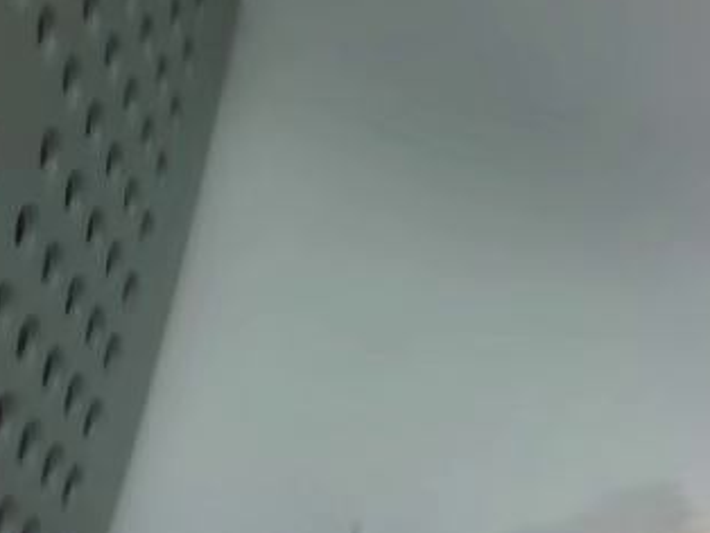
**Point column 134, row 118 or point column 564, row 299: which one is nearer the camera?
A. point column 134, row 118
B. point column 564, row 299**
A

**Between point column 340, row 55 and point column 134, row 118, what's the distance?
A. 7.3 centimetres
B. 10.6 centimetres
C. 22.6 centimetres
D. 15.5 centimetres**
A

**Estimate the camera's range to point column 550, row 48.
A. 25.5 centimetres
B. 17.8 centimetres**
A

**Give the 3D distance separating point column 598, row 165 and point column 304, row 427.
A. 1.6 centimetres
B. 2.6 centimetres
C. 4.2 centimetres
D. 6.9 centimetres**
D

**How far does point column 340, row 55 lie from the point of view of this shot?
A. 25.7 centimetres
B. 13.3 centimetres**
A

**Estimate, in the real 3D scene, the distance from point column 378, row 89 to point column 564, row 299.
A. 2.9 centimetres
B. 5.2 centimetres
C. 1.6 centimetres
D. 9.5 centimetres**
B

